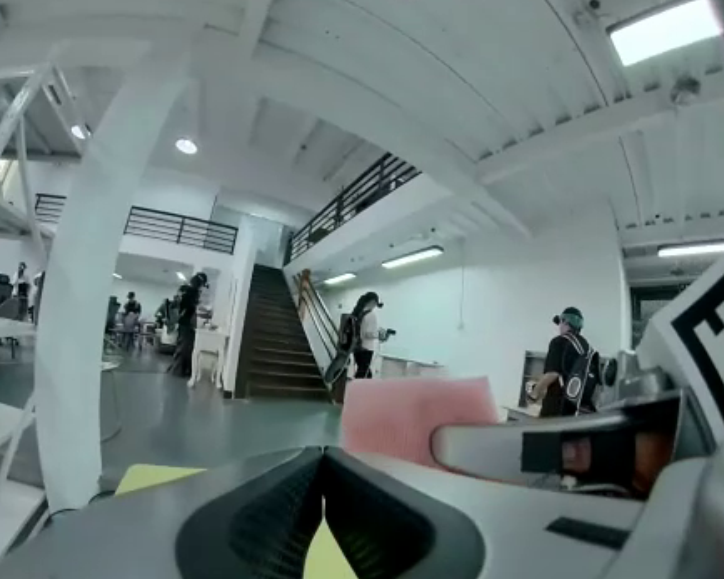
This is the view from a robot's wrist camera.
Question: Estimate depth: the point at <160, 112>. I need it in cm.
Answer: Approx. 96.6cm

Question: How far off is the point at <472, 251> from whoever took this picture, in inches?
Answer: Approx. 139.3in

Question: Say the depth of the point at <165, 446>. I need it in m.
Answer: Approx. 1.185m

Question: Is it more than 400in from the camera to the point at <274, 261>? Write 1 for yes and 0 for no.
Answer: 0

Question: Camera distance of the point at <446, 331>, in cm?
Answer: Approx. 355.4cm

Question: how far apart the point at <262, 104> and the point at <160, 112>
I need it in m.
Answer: Approx. 3.887m

